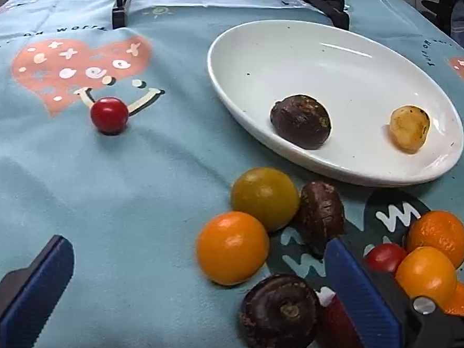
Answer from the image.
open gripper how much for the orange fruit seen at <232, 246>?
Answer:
38 mm.
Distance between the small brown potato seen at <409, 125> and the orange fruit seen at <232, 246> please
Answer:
185 mm.
